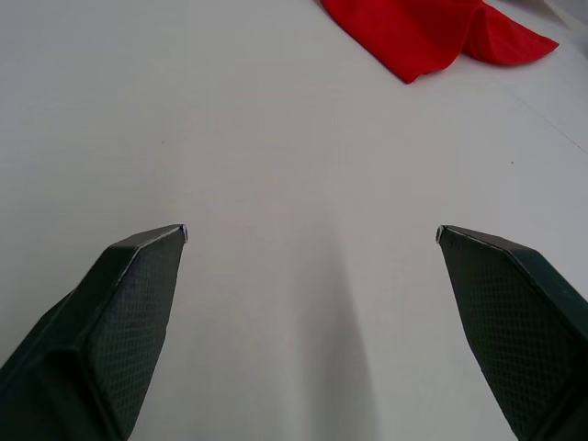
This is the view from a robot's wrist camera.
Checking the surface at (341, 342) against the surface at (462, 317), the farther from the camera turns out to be the surface at (341, 342).
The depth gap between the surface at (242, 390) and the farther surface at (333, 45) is 6 in.
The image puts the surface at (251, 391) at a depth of 4 in.
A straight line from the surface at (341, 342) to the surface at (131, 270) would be 3 in long.
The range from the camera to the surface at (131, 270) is 3 in.
